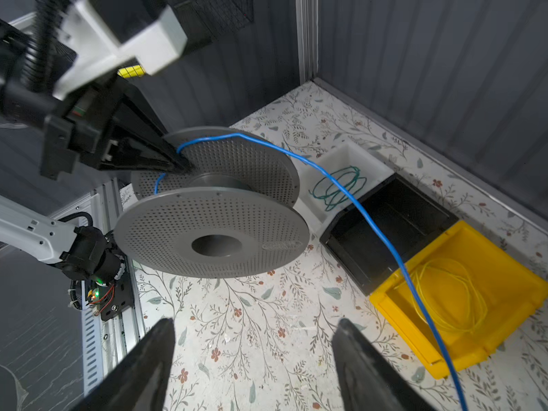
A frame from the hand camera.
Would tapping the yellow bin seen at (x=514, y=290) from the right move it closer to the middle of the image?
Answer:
Yes
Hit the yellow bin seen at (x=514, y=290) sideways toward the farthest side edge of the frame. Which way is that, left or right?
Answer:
Left
